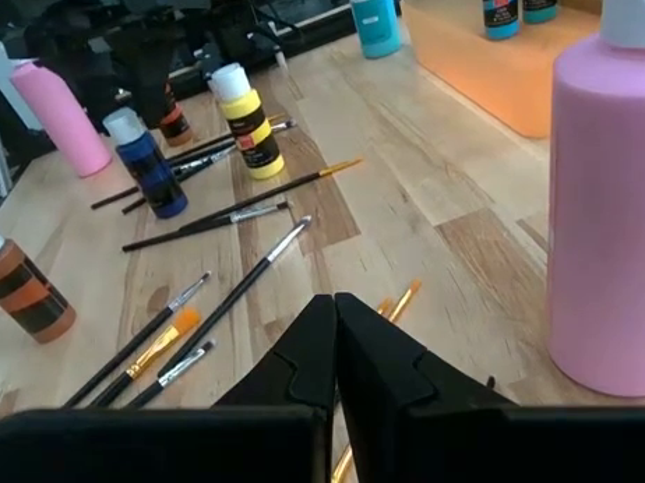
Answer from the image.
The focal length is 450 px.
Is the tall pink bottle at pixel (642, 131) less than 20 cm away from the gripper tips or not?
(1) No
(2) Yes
(2) Yes
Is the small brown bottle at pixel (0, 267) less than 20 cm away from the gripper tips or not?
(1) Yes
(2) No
(2) No
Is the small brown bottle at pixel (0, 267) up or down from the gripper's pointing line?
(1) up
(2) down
(2) down
